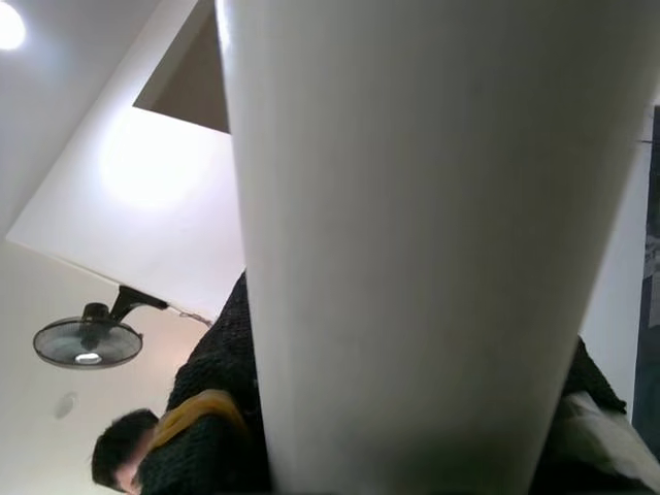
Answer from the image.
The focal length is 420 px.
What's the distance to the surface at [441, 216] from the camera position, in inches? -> I'd say 2.9 in.
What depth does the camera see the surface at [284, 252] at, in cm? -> Somewhere near 8.5 cm.
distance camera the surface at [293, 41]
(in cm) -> Around 7.5 cm.
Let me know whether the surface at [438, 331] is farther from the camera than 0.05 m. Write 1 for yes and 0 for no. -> 1
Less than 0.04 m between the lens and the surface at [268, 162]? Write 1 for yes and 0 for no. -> 0
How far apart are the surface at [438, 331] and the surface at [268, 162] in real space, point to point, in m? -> 0.046 m or so.
